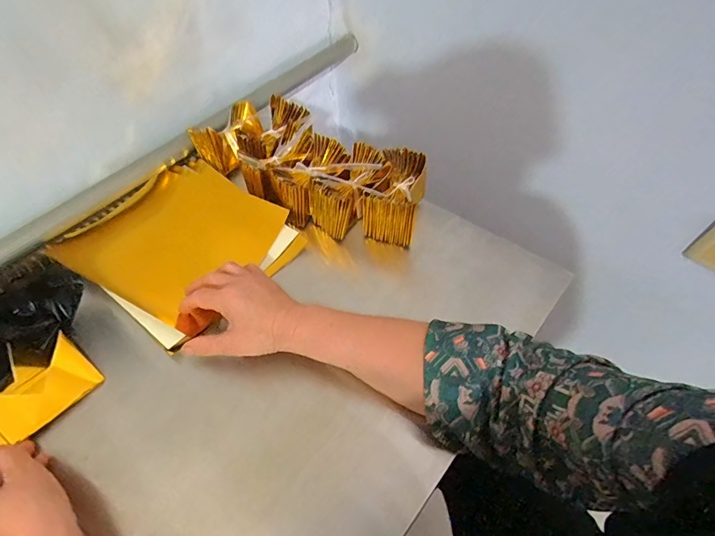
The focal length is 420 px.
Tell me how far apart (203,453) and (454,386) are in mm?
245

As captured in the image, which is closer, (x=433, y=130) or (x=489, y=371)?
(x=489, y=371)

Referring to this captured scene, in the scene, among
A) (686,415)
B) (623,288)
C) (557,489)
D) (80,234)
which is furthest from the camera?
(623,288)

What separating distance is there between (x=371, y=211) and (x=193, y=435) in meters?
0.32

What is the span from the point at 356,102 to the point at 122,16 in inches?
19.97

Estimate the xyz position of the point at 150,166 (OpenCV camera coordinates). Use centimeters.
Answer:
(-31.8, -15.6, 61.8)

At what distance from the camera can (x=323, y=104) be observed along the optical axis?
3.078 ft

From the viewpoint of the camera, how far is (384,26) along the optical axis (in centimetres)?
73.7

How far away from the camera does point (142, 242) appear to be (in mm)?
587

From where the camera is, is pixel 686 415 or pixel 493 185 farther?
pixel 493 185

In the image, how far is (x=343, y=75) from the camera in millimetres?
881

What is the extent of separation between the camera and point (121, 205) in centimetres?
60.8

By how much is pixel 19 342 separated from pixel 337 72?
0.74 metres

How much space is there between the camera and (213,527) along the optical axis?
35.2 centimetres

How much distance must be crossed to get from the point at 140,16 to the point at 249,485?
1.931ft

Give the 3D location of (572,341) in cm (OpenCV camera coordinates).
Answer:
(48.7, 16.8, 98.4)

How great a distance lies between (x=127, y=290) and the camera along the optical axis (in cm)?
55.2

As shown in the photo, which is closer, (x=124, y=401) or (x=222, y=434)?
(x=222, y=434)

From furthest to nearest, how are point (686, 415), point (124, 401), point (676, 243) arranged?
point (676, 243)
point (124, 401)
point (686, 415)

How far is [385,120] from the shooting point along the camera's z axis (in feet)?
3.09

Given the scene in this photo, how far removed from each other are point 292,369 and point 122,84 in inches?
18.02

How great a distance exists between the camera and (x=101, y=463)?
1.302 ft

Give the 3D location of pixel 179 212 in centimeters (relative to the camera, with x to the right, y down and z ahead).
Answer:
(-26.7, -8.3, 60.4)
